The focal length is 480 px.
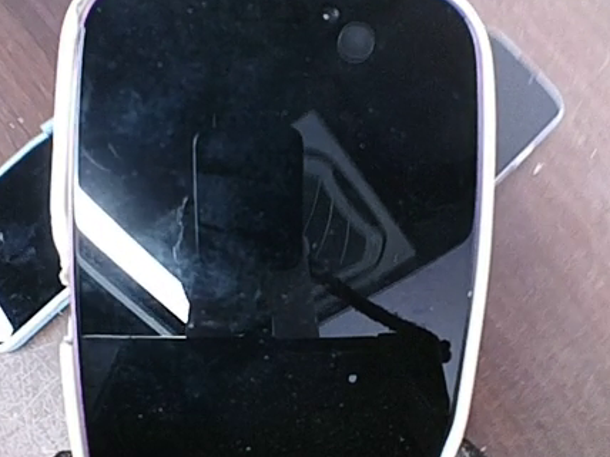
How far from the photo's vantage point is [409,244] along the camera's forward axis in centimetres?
8.1

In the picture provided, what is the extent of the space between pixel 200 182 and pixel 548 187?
24.9 cm

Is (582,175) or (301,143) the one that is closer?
(301,143)

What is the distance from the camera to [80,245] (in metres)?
0.07

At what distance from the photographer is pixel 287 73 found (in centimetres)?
7.5

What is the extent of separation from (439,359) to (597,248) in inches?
9.22

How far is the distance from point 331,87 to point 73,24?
4.5 cm

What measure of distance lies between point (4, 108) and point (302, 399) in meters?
0.24

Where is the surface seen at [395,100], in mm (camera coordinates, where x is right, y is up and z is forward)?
(15, 21, 78)

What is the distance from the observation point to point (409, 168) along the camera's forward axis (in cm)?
8.0

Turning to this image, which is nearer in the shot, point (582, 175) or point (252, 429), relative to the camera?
point (252, 429)

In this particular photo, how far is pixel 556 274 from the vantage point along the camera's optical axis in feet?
0.82

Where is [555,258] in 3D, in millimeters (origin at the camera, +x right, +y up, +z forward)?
(143, -17, 251)

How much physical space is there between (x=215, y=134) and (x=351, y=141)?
0.072 ft

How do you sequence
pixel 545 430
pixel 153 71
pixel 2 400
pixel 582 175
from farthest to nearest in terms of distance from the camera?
pixel 582 175 → pixel 545 430 → pixel 2 400 → pixel 153 71

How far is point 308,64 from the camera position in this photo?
7.5 centimetres

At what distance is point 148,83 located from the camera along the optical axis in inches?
2.84

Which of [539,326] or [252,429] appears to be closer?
[252,429]

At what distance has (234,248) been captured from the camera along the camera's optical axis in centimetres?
7.6

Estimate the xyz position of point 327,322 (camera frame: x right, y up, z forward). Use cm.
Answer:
(0.4, -1.6, 7.9)

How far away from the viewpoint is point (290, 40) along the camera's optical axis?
0.07 meters

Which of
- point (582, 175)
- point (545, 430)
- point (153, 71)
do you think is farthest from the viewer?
point (582, 175)
